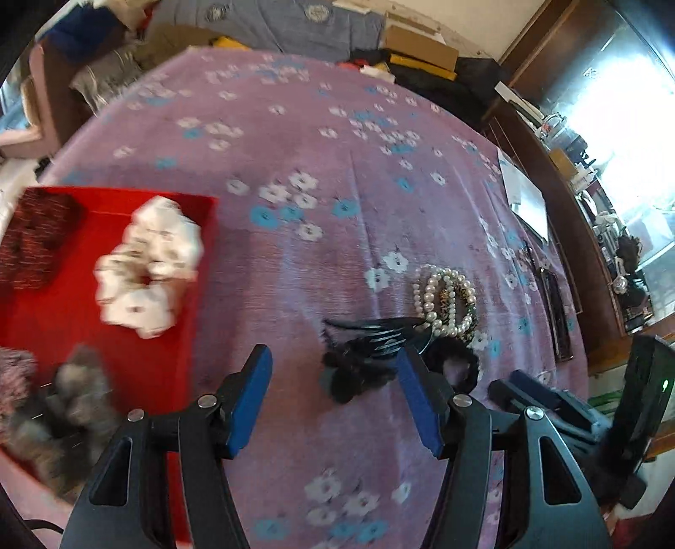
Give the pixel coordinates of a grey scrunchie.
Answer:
(63,418)

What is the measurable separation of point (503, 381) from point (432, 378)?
0.370 ft

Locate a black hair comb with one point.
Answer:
(371, 334)

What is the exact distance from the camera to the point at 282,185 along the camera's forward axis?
23.1cm

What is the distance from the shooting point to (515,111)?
678mm

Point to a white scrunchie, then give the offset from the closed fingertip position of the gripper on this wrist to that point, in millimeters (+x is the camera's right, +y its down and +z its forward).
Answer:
(146, 270), offset (-125, -42, 7)

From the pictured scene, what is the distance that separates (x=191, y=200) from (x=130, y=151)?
15.1cm

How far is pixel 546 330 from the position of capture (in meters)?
0.286

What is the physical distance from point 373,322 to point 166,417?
156mm

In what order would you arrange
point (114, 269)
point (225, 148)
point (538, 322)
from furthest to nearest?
point (538, 322) > point (225, 148) > point (114, 269)

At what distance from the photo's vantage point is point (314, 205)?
23.3 centimetres

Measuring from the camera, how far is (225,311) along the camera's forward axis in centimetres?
16.9

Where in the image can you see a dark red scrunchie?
(36, 237)

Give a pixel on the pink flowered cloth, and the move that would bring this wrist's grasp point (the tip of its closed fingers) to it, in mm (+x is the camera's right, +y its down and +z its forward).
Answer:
(321, 139), offset (-17, -205, 148)

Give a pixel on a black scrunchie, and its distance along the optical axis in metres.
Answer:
(454, 365), 0.213 metres

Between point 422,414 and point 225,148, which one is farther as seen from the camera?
point 225,148

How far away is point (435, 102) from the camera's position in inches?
35.93

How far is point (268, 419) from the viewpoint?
0.490 ft

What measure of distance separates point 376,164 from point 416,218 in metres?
0.085

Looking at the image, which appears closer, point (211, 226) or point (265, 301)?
point (211, 226)

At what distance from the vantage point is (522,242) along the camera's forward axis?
0.352 meters

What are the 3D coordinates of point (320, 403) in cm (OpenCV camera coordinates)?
(-1.1, 8.3, 16.6)

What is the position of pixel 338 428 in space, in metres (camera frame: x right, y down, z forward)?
(0.002, 0.102, 0.162)
